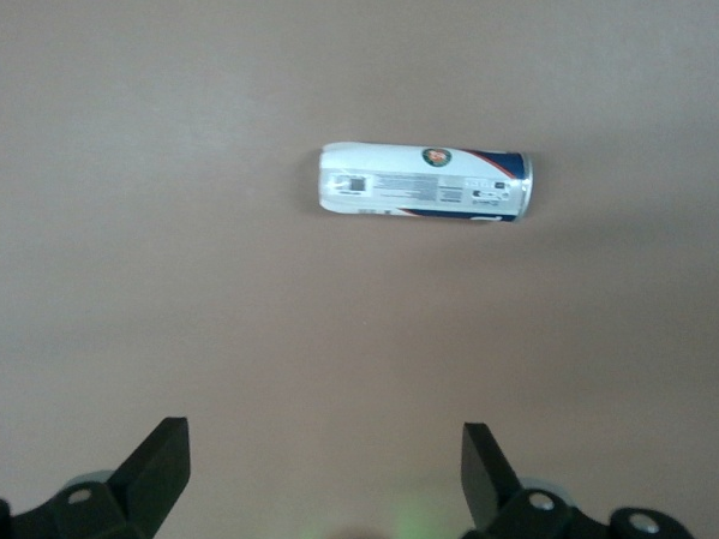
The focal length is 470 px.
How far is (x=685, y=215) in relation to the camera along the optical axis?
544 mm

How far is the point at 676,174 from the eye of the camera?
20.95 inches

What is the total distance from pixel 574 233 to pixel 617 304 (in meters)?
0.11

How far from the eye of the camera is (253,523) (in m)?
0.67

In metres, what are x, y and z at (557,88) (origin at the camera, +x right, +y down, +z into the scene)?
(0.217, -0.199, 0.510)

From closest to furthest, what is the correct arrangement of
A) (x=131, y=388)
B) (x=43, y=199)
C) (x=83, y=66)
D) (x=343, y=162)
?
1. (x=343, y=162)
2. (x=83, y=66)
3. (x=43, y=199)
4. (x=131, y=388)

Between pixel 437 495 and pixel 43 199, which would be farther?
pixel 437 495

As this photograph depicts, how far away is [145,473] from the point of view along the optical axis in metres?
0.12

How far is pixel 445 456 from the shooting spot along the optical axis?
636 mm

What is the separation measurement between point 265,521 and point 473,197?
546 mm

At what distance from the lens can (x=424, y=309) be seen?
580 millimetres

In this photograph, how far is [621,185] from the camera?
536 millimetres

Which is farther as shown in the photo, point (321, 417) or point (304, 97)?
point (321, 417)

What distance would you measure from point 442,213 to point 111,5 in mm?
419

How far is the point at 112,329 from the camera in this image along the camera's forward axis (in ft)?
1.95

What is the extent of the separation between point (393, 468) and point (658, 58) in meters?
0.59

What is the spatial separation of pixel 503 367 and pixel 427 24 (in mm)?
417

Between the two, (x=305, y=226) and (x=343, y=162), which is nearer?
(x=343, y=162)

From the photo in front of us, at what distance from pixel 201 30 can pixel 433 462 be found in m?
0.61

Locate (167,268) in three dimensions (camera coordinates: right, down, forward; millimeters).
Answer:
(-237, -1, 571)

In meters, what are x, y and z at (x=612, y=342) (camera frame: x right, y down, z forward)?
(0.321, 0.093, 0.588)

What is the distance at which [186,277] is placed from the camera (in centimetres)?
57.4

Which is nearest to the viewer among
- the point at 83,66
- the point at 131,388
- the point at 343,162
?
the point at 343,162
